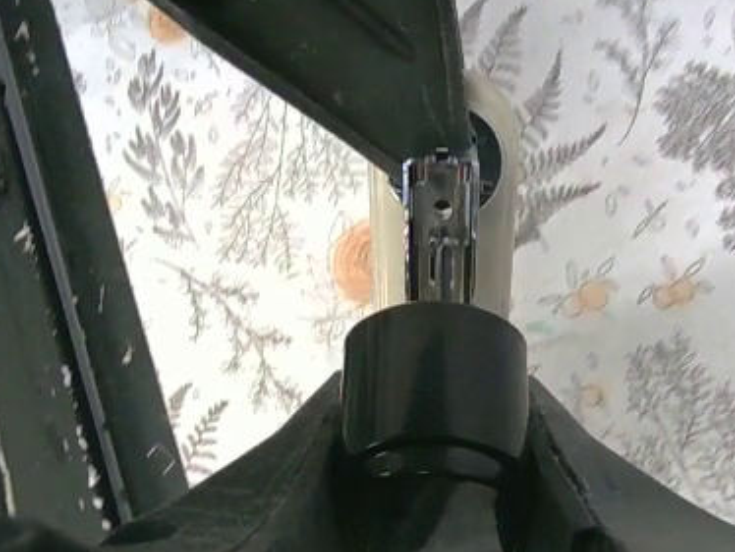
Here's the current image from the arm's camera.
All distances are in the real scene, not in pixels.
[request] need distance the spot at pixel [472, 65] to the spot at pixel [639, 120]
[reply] roughly 8 centimetres
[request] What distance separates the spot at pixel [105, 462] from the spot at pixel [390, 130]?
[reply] About 26 centimetres apart.
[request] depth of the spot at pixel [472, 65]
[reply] Close to 36 centimetres.
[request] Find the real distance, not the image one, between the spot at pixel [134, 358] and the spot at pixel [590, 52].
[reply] I get 26 centimetres.
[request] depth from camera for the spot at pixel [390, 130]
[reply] 17 centimetres or so.
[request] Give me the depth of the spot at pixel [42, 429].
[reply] I'd say 37 centimetres.
